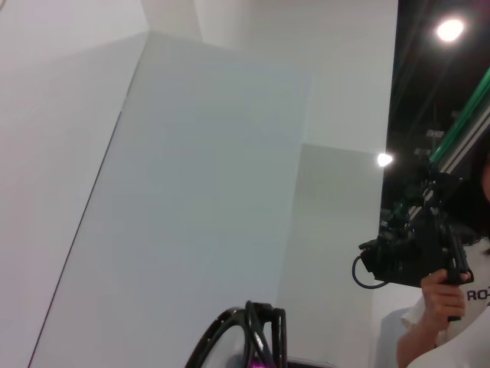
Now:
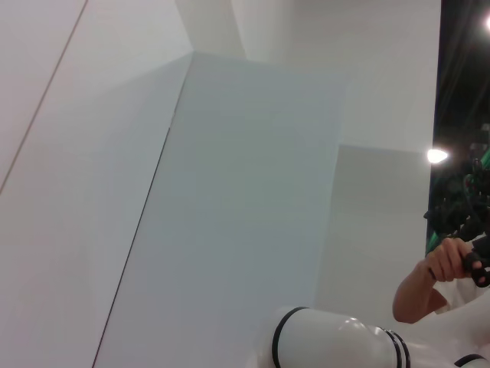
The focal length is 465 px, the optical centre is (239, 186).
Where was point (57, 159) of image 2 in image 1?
out of view
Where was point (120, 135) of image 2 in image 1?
[64, 114]
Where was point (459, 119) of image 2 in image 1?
[405, 125]
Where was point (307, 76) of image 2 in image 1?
[271, 65]
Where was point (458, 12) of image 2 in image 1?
[411, 20]
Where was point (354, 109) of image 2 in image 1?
[311, 107]
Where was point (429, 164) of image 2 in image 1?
[380, 167]
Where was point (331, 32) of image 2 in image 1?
[290, 28]
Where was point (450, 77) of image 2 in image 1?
[399, 84]
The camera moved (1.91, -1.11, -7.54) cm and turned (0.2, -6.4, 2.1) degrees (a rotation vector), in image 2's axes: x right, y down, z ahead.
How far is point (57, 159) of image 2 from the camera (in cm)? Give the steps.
In image 1: out of view, so can't triangulate
Depth ≈ 70.8 cm
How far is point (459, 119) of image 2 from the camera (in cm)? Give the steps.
In image 1: (405, 125)
Lens distortion: small
Without the rotation = (405, 125) rotated by (-0.2, 6.4, -2.1) degrees = (464, 116)
Parallax in x = 464 - 459 = 5 px, too small to triangulate
Depth ≈ 434.1 cm
